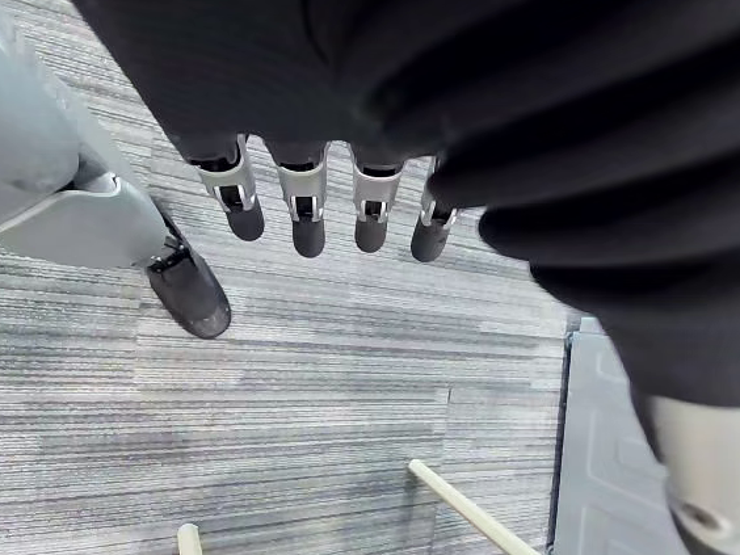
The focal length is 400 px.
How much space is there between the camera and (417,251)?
0.552ft

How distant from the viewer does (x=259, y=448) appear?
545mm

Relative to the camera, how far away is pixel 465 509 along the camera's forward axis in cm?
50.7

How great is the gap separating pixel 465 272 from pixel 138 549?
23.28 inches

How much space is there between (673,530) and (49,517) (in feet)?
2.781

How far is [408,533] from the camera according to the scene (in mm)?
647

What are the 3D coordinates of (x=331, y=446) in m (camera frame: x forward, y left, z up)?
(0.586, 0.057, -0.251)

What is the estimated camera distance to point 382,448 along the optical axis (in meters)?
0.621

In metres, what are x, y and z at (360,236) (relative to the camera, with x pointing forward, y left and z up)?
(0.172, 0.004, 0.018)

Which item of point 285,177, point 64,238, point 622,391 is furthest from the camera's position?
point 622,391

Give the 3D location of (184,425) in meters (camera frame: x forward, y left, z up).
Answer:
(0.510, 0.235, -0.188)

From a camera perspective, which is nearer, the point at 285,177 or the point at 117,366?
the point at 285,177

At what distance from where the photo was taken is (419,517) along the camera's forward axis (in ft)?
2.145

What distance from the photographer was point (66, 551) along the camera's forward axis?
0.469 m

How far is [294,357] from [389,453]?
225 millimetres

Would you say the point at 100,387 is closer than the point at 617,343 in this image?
No

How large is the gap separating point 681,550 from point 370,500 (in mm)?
471

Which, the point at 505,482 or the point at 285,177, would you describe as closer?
the point at 285,177

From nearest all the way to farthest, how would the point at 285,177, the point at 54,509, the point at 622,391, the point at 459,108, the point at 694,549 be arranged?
the point at 459,108, the point at 694,549, the point at 285,177, the point at 54,509, the point at 622,391

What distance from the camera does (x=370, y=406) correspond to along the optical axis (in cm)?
61.0

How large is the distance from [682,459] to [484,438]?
688 mm

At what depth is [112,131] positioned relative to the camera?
1.559 feet

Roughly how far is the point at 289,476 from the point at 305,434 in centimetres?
6.0
